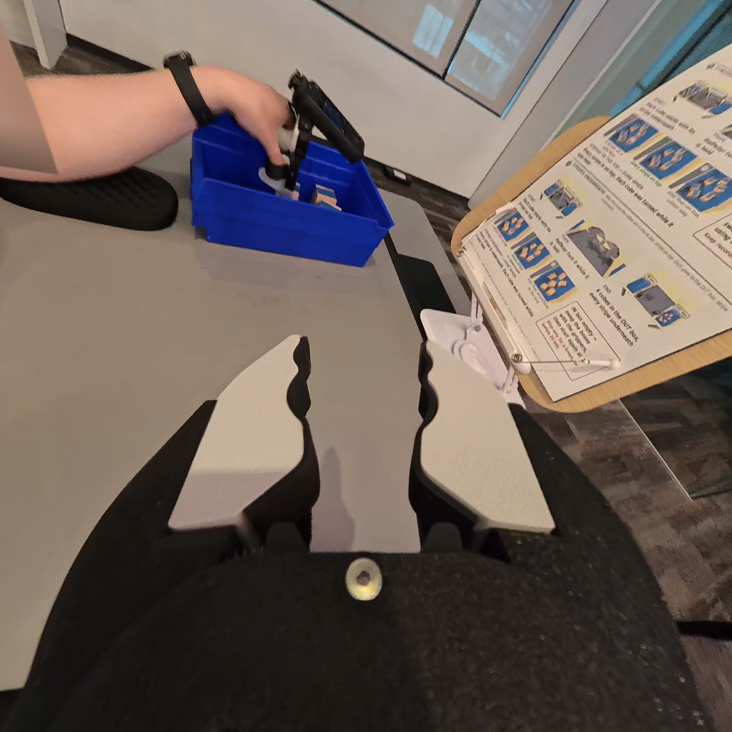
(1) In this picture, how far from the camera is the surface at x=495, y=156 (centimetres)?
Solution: ~308.1 cm
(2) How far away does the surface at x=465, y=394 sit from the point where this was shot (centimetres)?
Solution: ~9.4 cm
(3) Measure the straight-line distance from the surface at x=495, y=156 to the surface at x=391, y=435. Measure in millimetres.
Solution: ~3685 mm
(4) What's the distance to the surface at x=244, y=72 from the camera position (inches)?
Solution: ~85.2 in
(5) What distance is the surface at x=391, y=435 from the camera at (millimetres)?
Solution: ~401 mm
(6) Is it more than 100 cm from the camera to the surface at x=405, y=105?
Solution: yes
